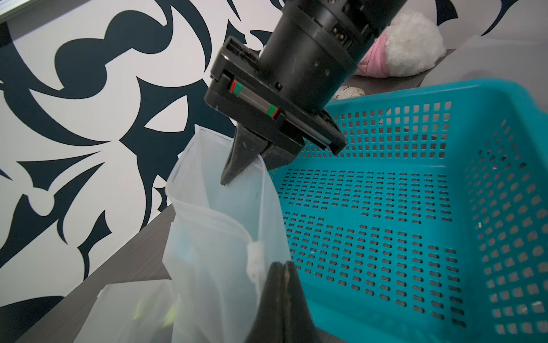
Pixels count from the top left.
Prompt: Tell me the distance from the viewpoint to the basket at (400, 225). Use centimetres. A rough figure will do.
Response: 25

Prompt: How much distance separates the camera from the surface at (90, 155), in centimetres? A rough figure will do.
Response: 41

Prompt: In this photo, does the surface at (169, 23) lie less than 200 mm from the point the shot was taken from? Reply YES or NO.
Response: NO

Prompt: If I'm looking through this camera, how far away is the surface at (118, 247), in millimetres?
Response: 489

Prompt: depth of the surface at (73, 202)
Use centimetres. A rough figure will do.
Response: 42

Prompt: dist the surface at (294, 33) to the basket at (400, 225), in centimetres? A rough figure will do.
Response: 25

